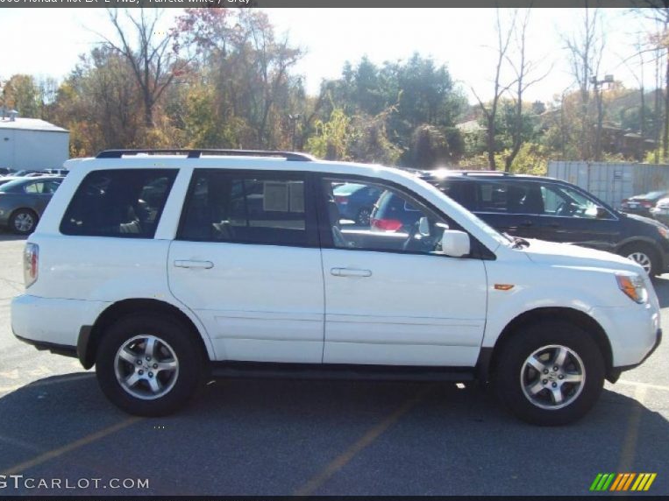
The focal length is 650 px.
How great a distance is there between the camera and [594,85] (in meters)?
39.5

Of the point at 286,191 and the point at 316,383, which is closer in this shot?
the point at 286,191

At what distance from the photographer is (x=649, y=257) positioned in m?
10.6

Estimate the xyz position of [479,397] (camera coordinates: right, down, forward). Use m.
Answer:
(1.21, 1.22, 5.45)

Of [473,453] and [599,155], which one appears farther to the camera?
[599,155]

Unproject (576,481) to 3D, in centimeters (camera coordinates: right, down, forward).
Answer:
(145, 139, 393)

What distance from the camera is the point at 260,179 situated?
493cm

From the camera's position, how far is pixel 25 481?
3.81m

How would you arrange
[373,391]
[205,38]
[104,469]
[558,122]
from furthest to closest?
[558,122], [205,38], [373,391], [104,469]

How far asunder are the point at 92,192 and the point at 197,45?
111ft

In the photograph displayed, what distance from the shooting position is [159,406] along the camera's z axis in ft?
15.7

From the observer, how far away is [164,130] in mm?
36284

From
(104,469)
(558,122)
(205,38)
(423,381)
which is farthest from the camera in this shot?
(558,122)

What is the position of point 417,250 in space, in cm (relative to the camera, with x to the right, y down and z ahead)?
(61, 0, 476)

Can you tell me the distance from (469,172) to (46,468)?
7944 mm

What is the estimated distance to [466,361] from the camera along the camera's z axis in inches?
187

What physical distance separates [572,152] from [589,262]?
140ft

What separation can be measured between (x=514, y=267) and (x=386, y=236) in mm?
987

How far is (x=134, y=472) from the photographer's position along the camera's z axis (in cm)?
395

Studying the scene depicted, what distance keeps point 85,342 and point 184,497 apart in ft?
5.43

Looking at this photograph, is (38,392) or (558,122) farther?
(558,122)

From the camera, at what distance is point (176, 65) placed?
3829 centimetres

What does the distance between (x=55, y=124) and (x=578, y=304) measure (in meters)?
52.8
